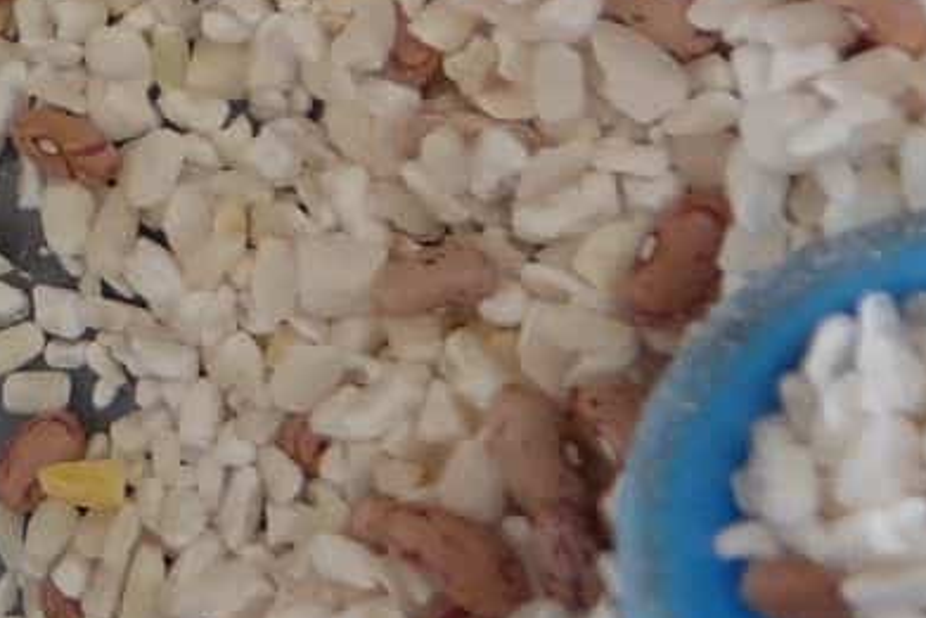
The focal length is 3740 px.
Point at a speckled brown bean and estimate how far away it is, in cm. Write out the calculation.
Position in the image: (446, 555)
Endpoints: (358, 505), (526, 597)
Size in pixels = √((526 − 358)² + (597 − 505)²) = 192 px
Physical size ≈ 1.4 cm
Depth = focal length × physical size / size in pixels = 3740 × 1.4 / 192 = 27.3 cm
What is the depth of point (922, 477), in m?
0.257
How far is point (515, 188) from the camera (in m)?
0.292
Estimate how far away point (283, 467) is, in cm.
29.4
